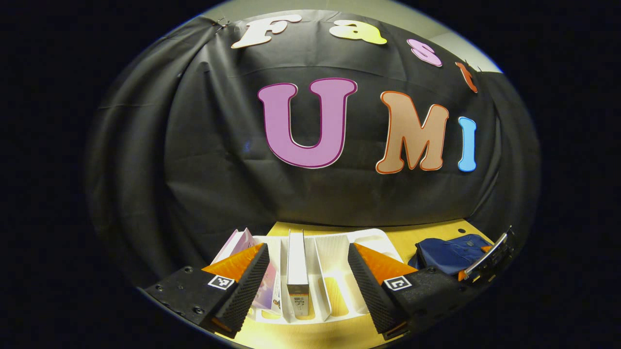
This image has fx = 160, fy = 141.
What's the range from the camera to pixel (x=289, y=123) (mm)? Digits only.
462

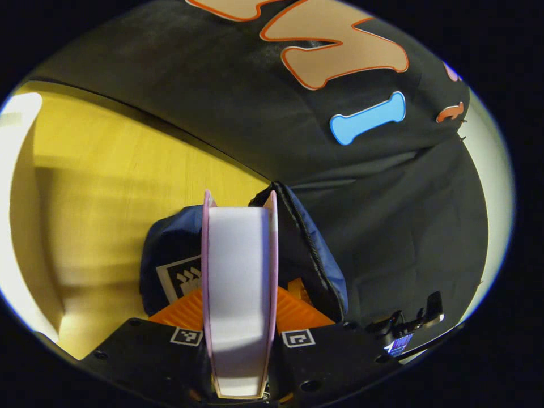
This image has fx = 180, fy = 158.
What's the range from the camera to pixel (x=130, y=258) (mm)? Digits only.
231

